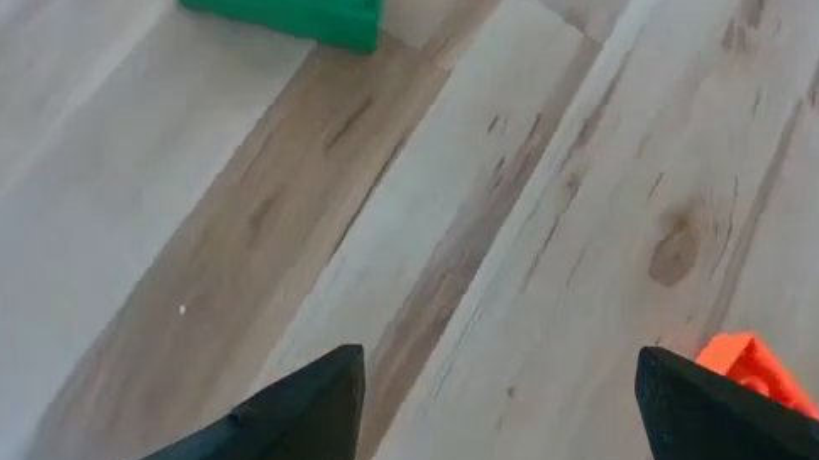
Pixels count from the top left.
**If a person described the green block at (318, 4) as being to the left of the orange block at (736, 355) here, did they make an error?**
No.

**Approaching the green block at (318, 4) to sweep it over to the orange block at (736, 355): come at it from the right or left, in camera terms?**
Left.

